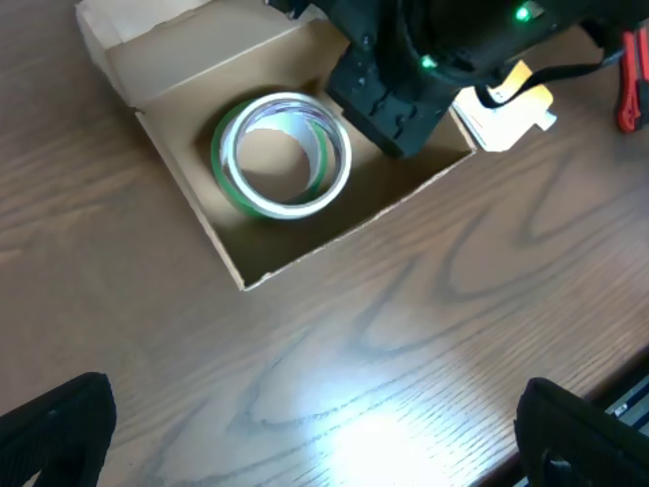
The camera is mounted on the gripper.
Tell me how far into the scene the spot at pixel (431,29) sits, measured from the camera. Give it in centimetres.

19.7

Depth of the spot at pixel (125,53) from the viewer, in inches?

13.5

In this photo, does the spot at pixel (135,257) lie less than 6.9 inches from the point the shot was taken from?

No.

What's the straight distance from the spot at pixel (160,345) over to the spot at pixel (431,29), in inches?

12.0

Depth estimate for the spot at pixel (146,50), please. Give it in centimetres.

33.3

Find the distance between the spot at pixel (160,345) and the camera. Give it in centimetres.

35.8

